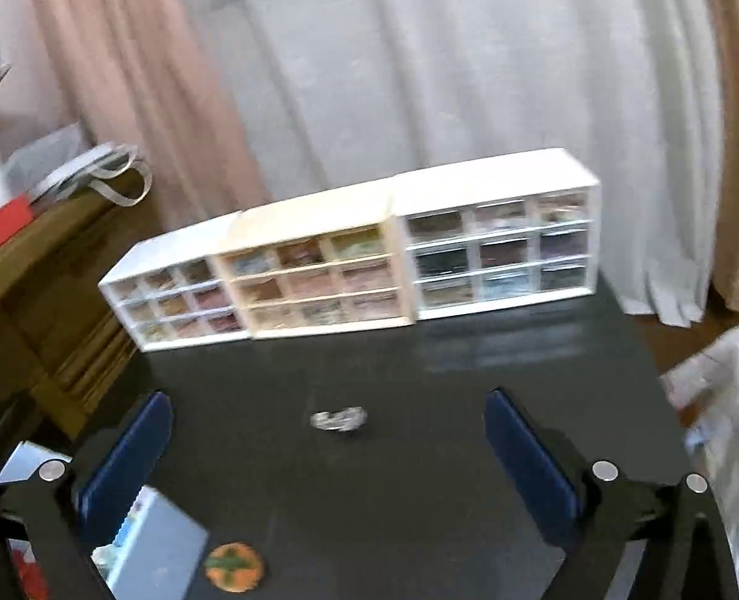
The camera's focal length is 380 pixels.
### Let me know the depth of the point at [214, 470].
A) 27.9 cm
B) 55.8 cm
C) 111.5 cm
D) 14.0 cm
A

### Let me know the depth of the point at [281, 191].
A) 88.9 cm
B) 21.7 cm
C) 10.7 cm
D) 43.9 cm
A

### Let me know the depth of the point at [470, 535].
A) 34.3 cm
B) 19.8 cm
B

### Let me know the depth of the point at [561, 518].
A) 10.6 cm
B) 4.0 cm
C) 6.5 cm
C

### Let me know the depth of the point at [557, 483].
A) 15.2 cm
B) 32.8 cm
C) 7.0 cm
C

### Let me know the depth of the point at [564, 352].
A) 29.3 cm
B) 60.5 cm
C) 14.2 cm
A

